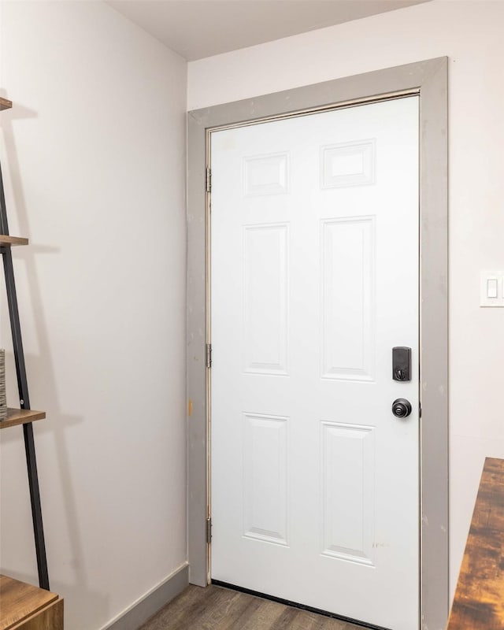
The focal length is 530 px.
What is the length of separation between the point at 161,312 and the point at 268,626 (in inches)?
52.0

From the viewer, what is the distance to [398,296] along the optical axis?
6.50 ft

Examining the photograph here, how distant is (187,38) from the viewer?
2.18 m

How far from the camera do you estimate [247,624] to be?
6.77ft

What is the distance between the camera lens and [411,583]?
1.97 meters

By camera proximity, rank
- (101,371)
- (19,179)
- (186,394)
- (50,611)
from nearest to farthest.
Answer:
1. (50,611)
2. (19,179)
3. (101,371)
4. (186,394)

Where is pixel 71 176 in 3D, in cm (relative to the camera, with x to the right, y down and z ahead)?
(-62, -48, 181)

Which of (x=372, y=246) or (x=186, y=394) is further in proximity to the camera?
(x=186, y=394)

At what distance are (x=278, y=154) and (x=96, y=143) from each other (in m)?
0.74

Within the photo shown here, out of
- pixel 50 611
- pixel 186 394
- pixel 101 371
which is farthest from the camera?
pixel 186 394

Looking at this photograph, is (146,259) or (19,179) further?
(146,259)

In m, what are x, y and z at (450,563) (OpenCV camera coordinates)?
(0.72, 0.90, 1.90)

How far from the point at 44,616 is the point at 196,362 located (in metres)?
1.27

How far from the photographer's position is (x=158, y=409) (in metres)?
2.23

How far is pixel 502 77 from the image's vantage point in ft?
5.91

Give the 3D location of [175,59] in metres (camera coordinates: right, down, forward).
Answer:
(-0.34, -1.13, 2.31)

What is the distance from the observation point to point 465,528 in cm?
188

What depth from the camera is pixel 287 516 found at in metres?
2.21

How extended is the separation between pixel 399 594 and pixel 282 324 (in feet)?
3.72

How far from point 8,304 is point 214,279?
99 centimetres

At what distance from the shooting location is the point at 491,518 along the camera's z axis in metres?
1.10

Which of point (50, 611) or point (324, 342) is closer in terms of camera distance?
point (50, 611)

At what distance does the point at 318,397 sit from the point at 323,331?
0.27 meters
